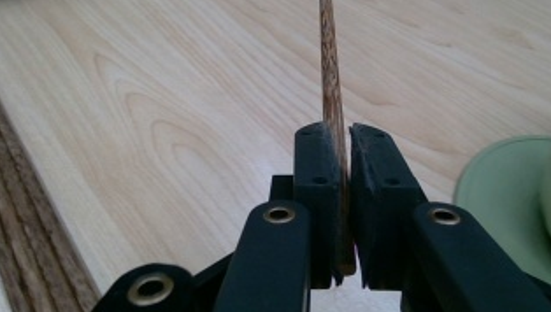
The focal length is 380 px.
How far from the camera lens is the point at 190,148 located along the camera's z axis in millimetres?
213

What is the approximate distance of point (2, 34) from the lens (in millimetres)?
266

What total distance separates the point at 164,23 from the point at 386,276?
264 mm

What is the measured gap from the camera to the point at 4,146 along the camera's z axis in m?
0.204

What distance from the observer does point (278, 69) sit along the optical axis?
0.854 feet

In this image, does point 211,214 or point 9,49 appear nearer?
point 211,214

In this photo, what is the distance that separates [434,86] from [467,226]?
217 mm

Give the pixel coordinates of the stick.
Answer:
(329, 48)

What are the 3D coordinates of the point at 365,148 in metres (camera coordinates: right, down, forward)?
(0.022, -0.002, 0.089)

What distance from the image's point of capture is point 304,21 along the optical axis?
0.301 metres

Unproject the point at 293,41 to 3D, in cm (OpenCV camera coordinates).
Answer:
(1.4, -8.6, 28.2)

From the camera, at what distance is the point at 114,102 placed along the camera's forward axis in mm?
231

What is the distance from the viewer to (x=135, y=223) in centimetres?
18.3

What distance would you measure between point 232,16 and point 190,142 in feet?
0.434

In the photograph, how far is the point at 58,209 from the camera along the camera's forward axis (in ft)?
0.612

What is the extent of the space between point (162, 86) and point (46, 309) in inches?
5.34

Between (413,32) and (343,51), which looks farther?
(413,32)

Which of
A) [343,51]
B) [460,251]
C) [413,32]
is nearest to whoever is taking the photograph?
[460,251]
